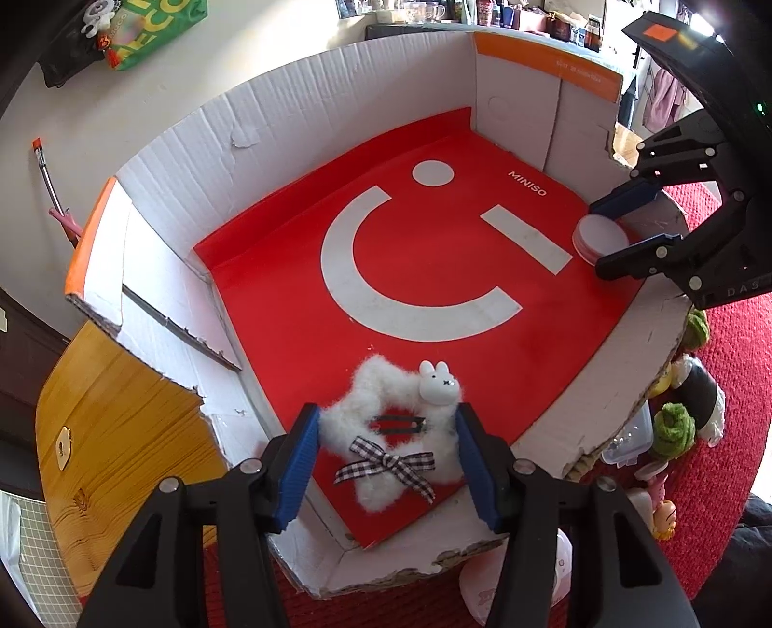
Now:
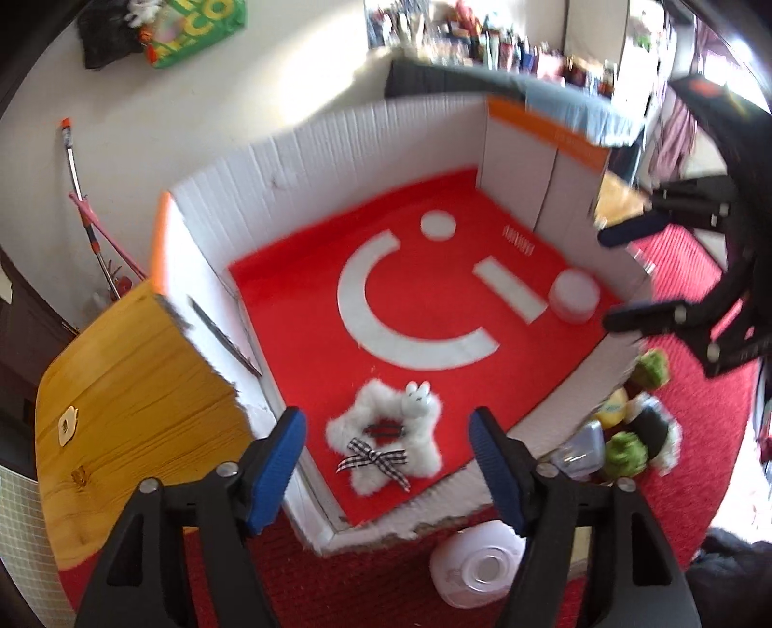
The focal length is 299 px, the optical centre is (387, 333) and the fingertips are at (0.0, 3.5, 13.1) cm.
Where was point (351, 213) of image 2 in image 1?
[330, 169]
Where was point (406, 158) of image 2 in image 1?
[387, 98]
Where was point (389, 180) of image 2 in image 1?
[370, 127]
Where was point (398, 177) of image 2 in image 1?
[383, 123]
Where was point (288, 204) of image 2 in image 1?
[253, 164]
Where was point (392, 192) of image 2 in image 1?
[375, 141]
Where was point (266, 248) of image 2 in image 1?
[234, 220]
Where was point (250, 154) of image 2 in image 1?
[199, 115]
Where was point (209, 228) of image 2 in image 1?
[162, 205]
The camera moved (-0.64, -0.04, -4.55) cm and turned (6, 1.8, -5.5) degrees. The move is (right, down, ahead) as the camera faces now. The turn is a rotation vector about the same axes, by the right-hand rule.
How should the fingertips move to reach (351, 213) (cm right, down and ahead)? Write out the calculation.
In image 1: (330, 169)
Lens distortion: too large to triangulate
Depth by eye: about 25.7 cm
Right of the camera: about -3.3 cm
Down from the camera: about -11.0 cm
From the fingertips = (right, down, depth) - fingertips = (-3.3, -11.0, 25.7) - (0.0, 3.5, 13.1) = (-3.3, -14.5, 12.6) cm
Between the fingers? no
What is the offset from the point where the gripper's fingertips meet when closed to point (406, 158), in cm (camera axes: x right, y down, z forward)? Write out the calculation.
In image 1: (387, 98)
Lens distortion: too large to triangulate
Depth by eye: about 24.5 cm
Right of the camera: about 1.9 cm
Down from the camera: about -16.4 cm
From the fingertips = (right, down, depth) - fingertips = (1.9, -16.4, 24.5) - (0.0, 3.5, 13.1) = (1.9, -19.9, 11.4) cm
Between the fingers? no
